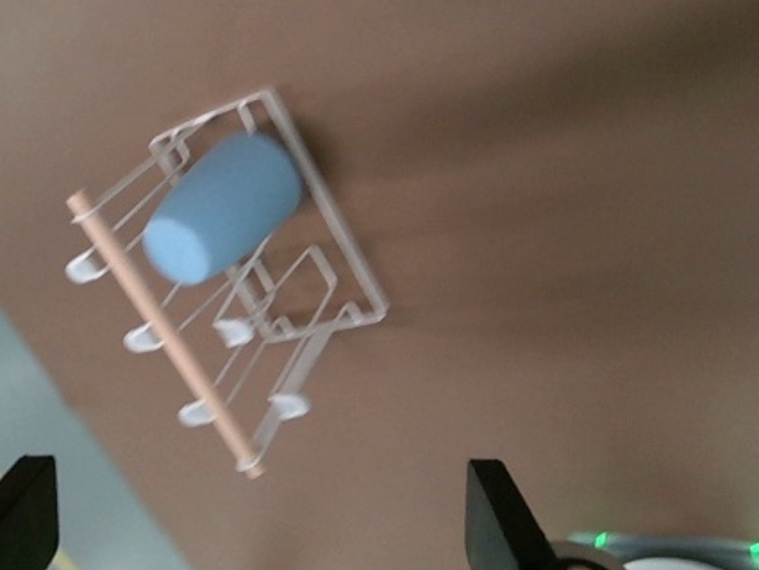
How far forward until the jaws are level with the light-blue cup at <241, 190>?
34.1 cm.
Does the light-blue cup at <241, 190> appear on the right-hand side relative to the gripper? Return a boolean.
False
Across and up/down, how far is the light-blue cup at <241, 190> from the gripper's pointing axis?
3.9 cm left, then 4.5 cm up.
